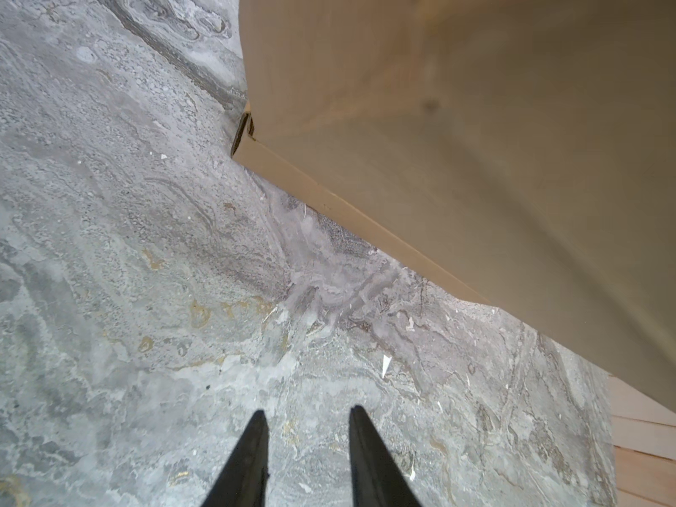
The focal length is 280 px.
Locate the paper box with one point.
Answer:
(482, 153)

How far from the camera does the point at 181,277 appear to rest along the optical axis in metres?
0.17

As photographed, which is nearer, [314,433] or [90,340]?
[90,340]

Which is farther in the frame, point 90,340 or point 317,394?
point 317,394

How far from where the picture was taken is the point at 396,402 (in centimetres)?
26.3

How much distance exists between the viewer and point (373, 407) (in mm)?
245

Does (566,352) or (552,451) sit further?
(566,352)

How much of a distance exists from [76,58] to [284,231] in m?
0.17

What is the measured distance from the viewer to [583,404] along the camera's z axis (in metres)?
0.49

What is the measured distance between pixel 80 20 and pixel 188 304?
182mm

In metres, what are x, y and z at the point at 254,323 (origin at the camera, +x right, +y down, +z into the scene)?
(-0.061, 0.047, 0.198)

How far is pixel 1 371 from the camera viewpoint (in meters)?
0.12

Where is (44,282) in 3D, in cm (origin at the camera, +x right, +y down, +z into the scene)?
(-15.6, 1.4, 13.4)

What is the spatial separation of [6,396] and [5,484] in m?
0.04

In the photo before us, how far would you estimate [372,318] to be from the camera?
0.26m

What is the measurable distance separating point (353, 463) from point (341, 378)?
0.498ft

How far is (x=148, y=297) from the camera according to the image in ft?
0.53

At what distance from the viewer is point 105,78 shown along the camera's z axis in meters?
0.17
